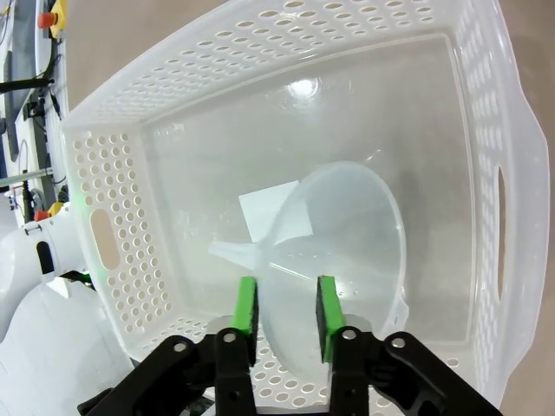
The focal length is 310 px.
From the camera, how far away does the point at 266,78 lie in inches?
7.54

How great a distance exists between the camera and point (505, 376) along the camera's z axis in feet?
0.315

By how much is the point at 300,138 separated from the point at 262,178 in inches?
1.60

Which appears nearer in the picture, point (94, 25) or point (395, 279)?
point (395, 279)

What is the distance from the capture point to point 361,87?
16.4 cm

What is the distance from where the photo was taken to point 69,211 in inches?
19.87

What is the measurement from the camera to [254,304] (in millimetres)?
122

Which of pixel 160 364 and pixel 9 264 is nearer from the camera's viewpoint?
pixel 160 364

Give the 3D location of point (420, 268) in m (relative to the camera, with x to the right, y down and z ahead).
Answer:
(0.085, 0.034, 0.174)

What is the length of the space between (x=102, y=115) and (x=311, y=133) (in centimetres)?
16.1

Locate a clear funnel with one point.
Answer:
(347, 225)

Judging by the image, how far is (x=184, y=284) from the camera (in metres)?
0.296

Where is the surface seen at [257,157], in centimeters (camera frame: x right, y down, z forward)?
(-1.5, -3.7, 21.2)

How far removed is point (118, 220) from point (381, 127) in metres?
0.224

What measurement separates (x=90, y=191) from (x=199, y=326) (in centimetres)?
15.7

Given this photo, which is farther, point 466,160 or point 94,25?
point 94,25

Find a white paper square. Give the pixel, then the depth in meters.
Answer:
[264,212], 0.220 meters

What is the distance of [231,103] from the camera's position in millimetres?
211

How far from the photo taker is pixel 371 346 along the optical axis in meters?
0.095
